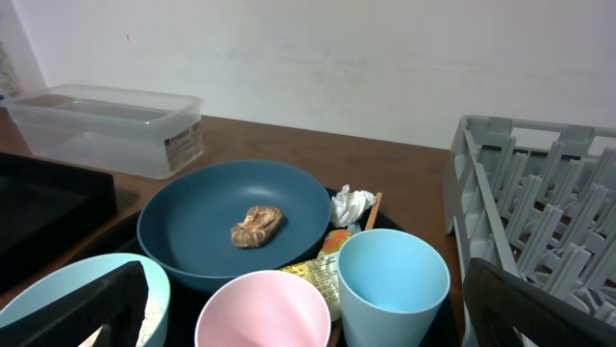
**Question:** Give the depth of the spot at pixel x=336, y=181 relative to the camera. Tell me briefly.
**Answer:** Estimated at 0.483 m.

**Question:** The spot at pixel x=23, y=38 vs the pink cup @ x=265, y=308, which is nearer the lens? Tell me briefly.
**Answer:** The pink cup @ x=265, y=308 is in front.

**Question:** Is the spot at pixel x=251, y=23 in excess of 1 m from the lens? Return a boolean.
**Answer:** false

